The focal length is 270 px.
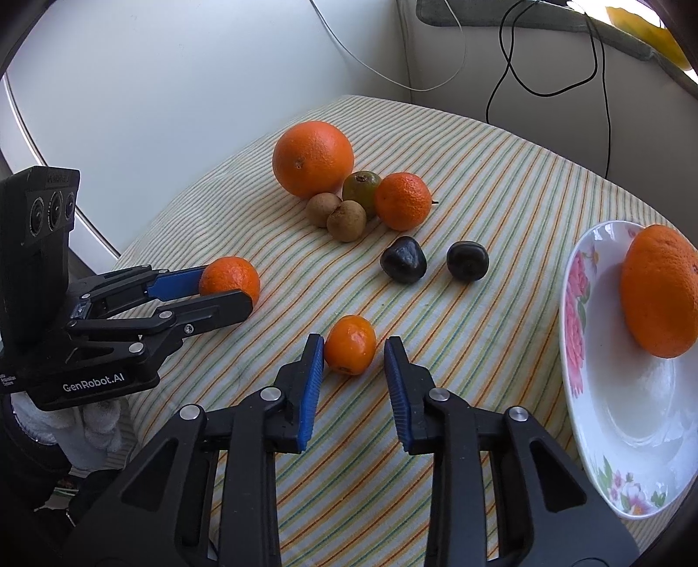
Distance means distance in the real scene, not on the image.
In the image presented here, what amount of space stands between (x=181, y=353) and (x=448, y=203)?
217mm

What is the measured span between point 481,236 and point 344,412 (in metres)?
0.134

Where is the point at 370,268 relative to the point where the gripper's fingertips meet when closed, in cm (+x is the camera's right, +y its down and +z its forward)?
(1.1, -4.1, 3.4)

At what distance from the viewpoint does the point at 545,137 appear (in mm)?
323

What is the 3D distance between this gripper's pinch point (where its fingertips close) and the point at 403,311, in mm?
34

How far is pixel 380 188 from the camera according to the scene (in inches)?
6.59

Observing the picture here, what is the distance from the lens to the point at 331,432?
0.360ft

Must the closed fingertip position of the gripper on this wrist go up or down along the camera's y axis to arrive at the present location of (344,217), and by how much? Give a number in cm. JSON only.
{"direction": "up", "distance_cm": 7.4}

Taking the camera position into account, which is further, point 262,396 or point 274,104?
point 274,104

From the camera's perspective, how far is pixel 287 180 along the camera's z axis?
7.44 inches

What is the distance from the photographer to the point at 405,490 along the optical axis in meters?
0.087

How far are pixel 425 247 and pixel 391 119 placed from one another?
208mm

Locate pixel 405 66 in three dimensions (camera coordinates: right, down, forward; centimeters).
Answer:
(11.3, -42.8, 41.9)

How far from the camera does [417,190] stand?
6.15 inches

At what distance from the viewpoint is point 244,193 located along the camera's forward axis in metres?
0.247

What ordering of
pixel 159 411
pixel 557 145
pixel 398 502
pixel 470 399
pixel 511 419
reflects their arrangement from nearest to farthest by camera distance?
pixel 511 419 → pixel 398 502 → pixel 470 399 → pixel 159 411 → pixel 557 145

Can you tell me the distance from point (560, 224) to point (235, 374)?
0.781 feet

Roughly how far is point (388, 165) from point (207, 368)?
215 mm

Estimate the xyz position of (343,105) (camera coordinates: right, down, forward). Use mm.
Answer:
(-11, -250, 338)

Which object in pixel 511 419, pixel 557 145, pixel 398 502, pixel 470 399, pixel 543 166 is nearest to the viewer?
pixel 511 419

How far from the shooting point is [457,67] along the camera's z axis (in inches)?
13.70

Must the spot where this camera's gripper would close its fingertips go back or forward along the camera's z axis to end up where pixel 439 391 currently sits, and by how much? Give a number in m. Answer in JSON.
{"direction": "back", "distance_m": 0.050}

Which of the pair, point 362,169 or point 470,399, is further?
point 362,169

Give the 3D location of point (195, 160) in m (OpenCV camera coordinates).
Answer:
(-0.202, -0.149, 0.283)

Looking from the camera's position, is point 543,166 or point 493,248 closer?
point 493,248

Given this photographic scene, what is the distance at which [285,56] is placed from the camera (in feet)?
0.903

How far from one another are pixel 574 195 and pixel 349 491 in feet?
0.861
